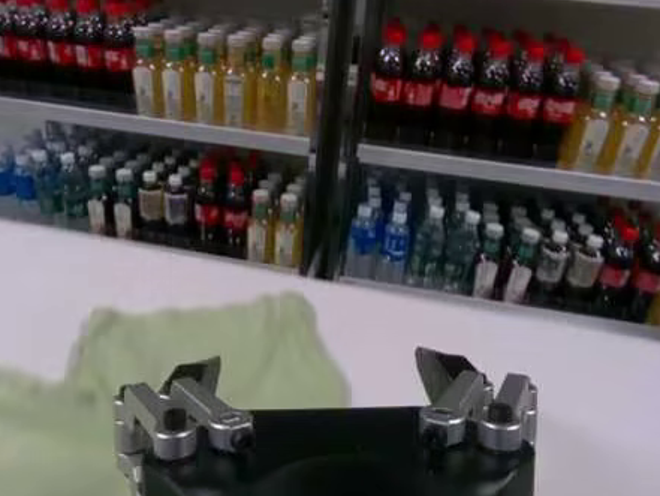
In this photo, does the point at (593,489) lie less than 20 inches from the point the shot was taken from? yes
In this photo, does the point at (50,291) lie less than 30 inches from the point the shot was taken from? yes
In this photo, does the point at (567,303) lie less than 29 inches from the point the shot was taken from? no
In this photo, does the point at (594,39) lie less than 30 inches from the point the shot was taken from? no
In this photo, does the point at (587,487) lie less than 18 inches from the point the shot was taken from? yes
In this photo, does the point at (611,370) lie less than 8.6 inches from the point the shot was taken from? no
